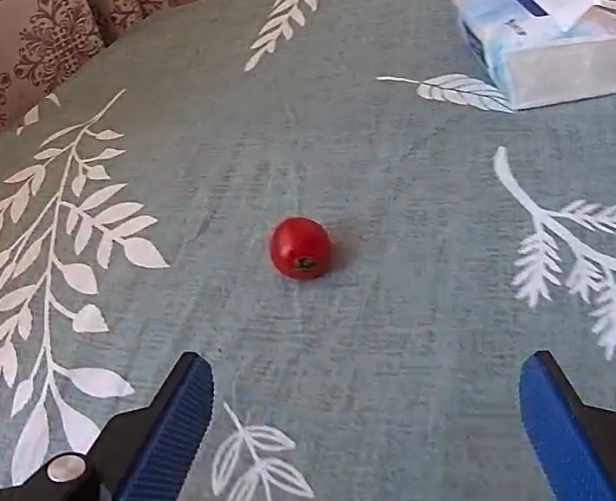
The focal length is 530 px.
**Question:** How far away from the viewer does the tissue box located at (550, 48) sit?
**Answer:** 27.5 cm.

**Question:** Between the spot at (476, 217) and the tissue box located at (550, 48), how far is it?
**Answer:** 12.2 cm.

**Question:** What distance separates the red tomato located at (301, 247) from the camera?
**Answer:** 24.1 cm.

